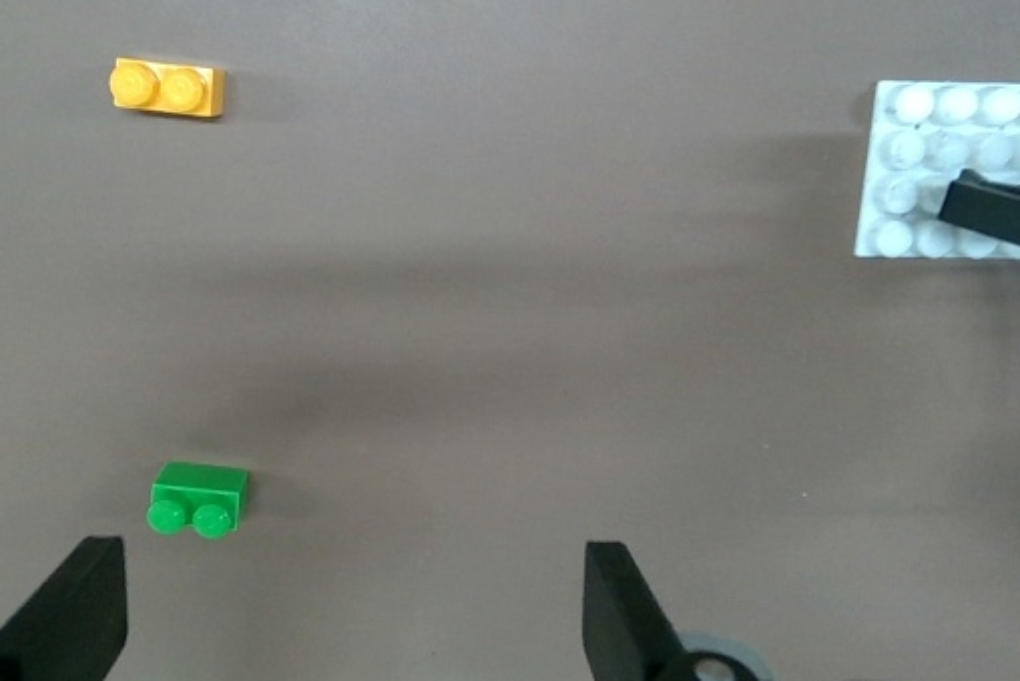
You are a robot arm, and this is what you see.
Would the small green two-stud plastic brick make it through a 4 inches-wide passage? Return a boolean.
True
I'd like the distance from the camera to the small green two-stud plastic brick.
21.8 inches.
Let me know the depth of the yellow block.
19.2 inches.
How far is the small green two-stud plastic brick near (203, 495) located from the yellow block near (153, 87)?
11.2 inches.
